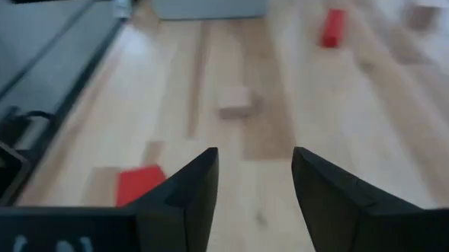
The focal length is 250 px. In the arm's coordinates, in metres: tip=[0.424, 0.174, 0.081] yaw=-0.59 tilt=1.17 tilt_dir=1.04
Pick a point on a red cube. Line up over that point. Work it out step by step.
Red cube: pixel (139, 185)
Where the gripper would land: (267, 235)
Error right in the picture ≈ -0.085 m
Error up in the picture ≈ 0.025 m
Picture right, in the arm's axes = (cos(yaw), sin(yaw)) = (cos(-0.59), sin(-0.59)) = (0.831, -0.556)
Picture up, in the arm's axes = (-sin(yaw), cos(yaw)) = (0.556, 0.831)
Move = error right × picture right + error up × picture up = -0.085 × (0.831, -0.556) + 0.025 × (0.556, 0.831) = (-0.057, 0.068) m
Goal = tip + move = (0.424, 0.174) + (-0.057, 0.068) = (0.367, 0.242) m
Distance to move = √((-0.057)² + 0.068²) = 0.089 m
Lined up before the move (within 0.02 m)? 0.089 ≥ 0.02, so no
